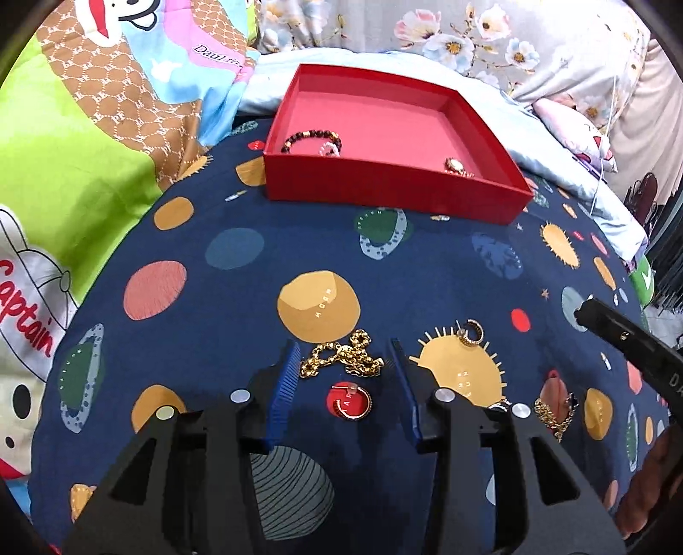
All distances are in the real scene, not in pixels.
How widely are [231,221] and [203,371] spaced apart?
0.113m

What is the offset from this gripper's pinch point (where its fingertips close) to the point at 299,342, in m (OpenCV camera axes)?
(-0.022, -0.002, 0.001)

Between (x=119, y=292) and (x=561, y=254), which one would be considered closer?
(x=119, y=292)

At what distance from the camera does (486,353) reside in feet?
0.460

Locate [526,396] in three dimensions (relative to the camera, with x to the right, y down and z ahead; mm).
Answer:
(116, 75, 123)

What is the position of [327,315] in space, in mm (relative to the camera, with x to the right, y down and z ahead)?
(-8, 21, 144)

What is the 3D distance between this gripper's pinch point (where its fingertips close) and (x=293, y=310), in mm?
34

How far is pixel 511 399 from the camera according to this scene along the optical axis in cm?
12.1

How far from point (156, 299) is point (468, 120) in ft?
1.305

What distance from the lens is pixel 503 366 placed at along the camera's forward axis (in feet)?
0.444

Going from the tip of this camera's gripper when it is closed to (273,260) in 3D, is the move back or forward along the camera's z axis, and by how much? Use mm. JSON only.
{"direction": "forward", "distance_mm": 32}

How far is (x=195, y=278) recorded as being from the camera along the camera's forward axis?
0.146 meters

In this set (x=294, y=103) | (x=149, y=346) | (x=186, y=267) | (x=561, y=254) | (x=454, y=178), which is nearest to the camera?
(x=149, y=346)

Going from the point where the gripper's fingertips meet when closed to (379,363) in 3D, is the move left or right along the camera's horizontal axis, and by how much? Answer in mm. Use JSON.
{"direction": "right", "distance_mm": 20}

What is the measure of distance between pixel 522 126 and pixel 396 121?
63.7 centimetres

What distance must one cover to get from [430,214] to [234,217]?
0.528ft

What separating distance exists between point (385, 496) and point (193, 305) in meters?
0.143

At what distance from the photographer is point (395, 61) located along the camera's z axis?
29.52 inches

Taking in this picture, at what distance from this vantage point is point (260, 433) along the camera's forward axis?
0.062 metres

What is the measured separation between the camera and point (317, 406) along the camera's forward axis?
11.3 centimetres

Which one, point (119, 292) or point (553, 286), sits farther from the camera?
point (553, 286)

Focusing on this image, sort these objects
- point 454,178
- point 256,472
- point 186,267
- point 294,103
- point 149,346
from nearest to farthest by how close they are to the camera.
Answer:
point 256,472, point 149,346, point 186,267, point 454,178, point 294,103

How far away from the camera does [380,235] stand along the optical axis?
189mm

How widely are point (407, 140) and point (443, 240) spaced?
0.508 ft

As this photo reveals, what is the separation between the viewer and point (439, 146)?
281 mm

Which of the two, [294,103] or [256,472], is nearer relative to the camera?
[256,472]

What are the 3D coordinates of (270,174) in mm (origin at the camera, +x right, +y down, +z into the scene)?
(-52, -76, 177)
